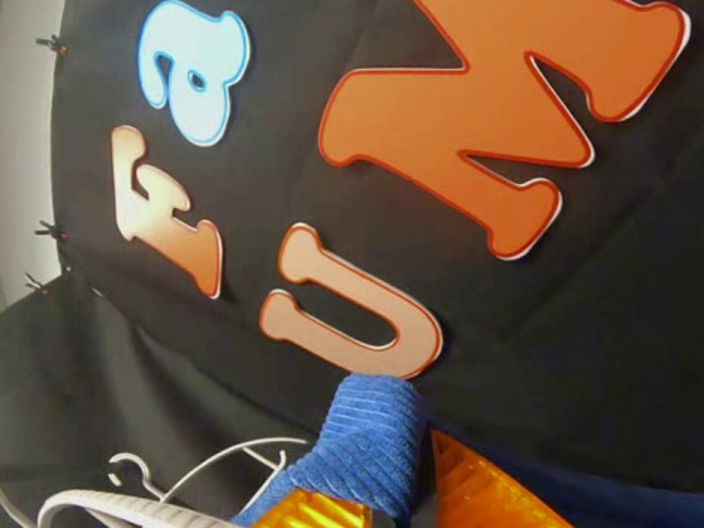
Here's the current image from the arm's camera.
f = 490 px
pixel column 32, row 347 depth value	45.3 inches
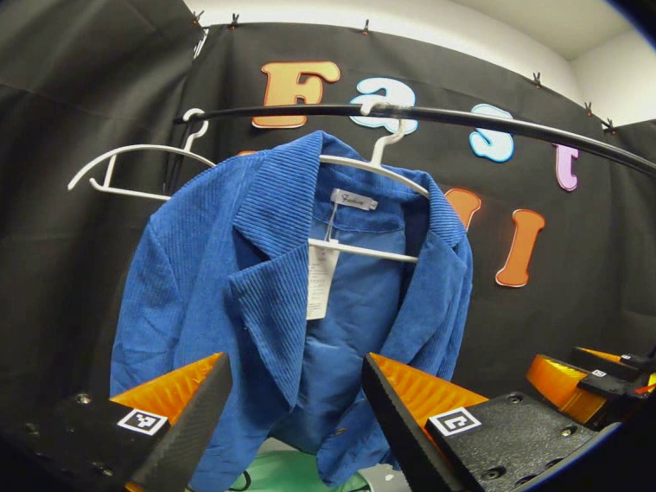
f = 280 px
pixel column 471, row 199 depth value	29.5 inches
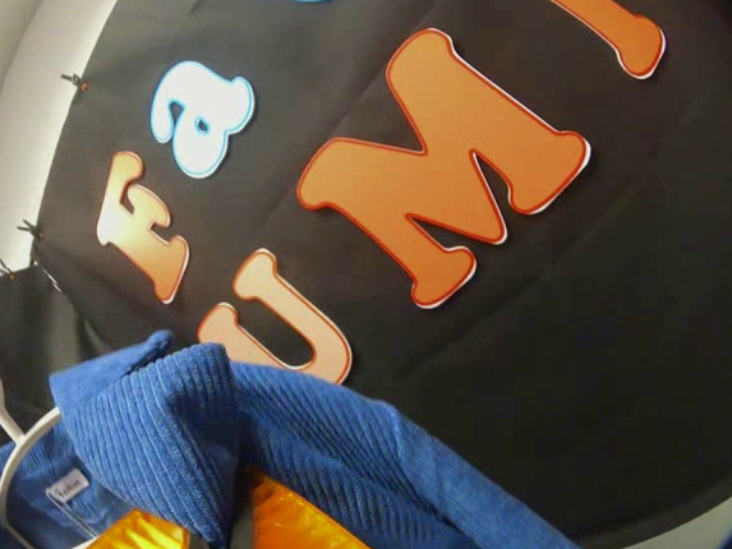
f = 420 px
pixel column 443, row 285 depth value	26.3 inches
